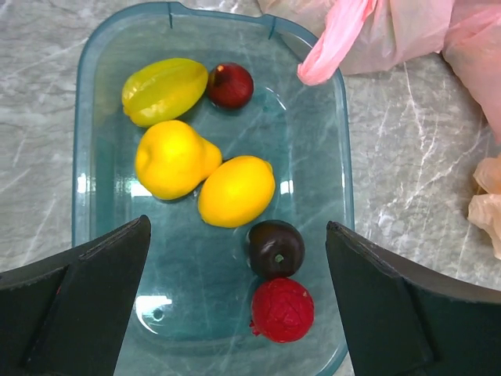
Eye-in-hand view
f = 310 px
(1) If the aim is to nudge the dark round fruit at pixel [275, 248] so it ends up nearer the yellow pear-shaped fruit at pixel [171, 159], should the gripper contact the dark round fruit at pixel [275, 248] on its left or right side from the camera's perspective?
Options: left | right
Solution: right
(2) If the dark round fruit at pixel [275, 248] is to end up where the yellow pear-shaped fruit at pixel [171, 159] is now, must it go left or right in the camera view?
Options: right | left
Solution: left
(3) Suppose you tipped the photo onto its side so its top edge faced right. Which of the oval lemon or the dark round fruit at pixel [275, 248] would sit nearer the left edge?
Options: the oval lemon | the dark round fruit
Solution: the dark round fruit
